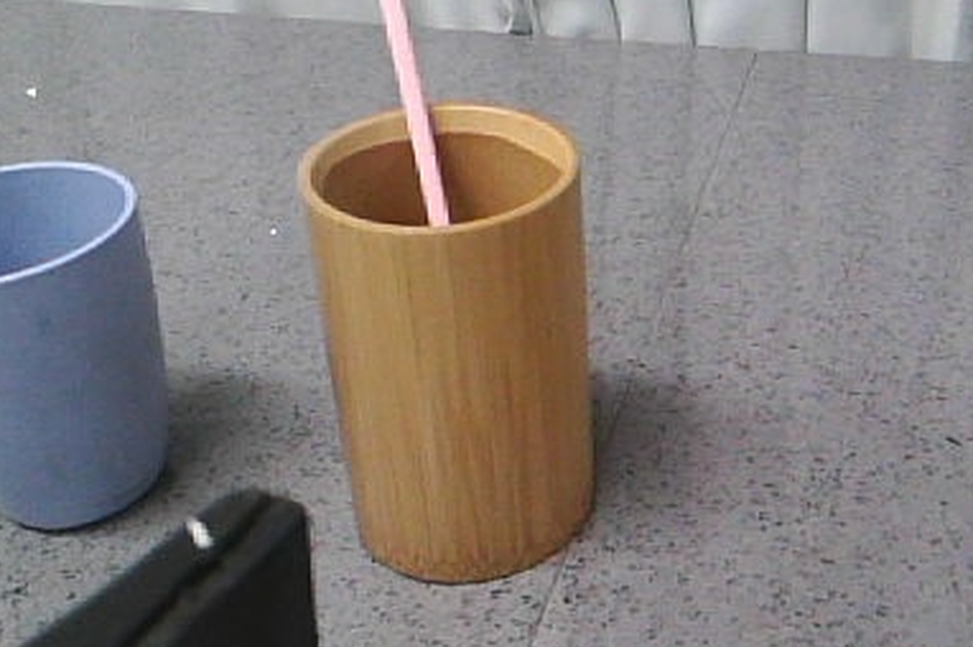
### Report the distance the pale pink chopstick at (396,19) lies ahead of the fingertips along the gripper's heading. I need it in centimeters.
28.5

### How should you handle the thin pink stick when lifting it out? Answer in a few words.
Grip gently, pull straight up.

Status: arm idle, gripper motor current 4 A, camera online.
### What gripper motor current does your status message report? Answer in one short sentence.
The gripper motor current is 4 A.

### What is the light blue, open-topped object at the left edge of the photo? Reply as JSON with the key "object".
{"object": "cup"}

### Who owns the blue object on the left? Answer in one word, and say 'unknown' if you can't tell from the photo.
Unknown

